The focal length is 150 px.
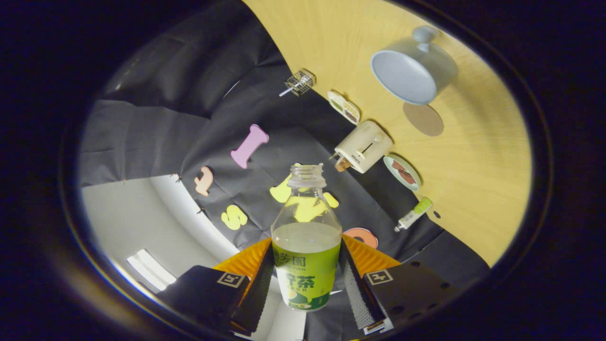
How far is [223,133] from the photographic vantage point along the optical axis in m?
0.89

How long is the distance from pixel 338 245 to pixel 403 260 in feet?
3.69

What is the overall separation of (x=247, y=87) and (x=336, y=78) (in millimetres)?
643

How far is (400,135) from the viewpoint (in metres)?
0.43

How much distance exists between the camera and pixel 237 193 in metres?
0.98

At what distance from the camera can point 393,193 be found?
2.400 ft

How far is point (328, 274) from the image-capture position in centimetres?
10.6

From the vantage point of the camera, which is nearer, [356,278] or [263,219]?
[356,278]

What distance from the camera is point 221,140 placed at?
908 mm

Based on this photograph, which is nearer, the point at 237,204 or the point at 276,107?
the point at 276,107

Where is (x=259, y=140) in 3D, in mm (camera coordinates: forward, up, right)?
(848, 224, -280)

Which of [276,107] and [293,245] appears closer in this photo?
[293,245]

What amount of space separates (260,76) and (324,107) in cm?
49.7

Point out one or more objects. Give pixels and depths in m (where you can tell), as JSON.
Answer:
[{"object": "cup", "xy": [411, 71]}, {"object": "tube", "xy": [414, 214], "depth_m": 0.515}, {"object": "counter", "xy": [473, 166]}, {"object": "bottle", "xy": [307, 246], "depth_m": 0.102}]

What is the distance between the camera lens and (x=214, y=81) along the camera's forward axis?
63.1 cm

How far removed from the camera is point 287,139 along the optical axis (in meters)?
0.81

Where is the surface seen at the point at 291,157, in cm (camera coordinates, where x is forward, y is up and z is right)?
(83.0, 10.5, -8.7)

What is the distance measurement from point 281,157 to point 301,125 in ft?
0.76
